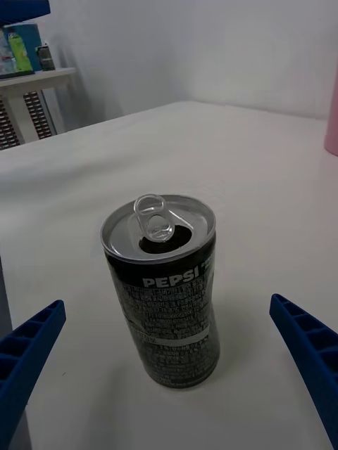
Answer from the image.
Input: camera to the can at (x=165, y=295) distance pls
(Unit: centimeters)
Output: 11.2
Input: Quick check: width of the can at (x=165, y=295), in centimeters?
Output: 4.5
